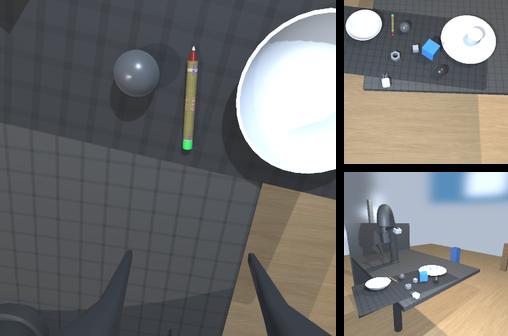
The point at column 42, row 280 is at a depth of 16.4 in.
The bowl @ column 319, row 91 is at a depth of 11.7 in.
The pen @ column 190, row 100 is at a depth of 11.9 in.
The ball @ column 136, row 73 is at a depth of 10.6 in.
